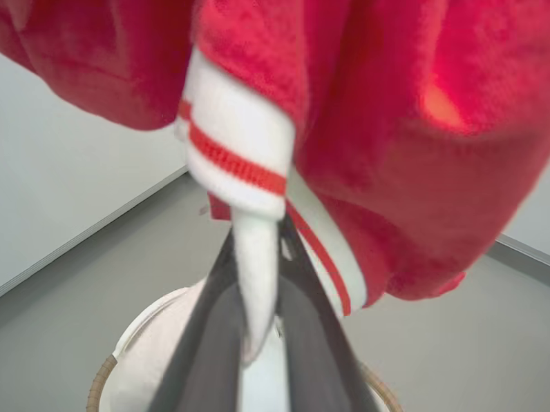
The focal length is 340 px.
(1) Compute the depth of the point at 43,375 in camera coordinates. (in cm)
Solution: 48.2 centimeters
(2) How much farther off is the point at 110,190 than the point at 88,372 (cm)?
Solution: 9.1 centimeters
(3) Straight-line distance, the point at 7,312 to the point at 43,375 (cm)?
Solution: 14.5 centimeters
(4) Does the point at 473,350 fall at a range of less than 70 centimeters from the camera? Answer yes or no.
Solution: Yes
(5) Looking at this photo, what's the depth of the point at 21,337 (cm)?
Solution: 51.9 centimeters
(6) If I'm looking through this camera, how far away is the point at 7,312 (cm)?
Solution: 54.4 centimeters
